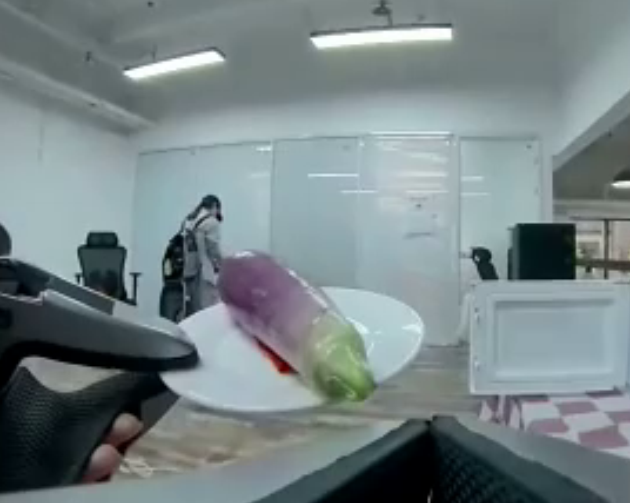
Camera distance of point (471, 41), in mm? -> 3509 mm
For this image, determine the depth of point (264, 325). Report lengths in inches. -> 7.6 in
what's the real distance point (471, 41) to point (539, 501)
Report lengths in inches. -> 181.1 in
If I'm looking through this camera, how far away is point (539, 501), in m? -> 0.053 m
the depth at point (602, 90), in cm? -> 204.8 cm
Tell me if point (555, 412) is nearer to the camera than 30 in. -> Yep
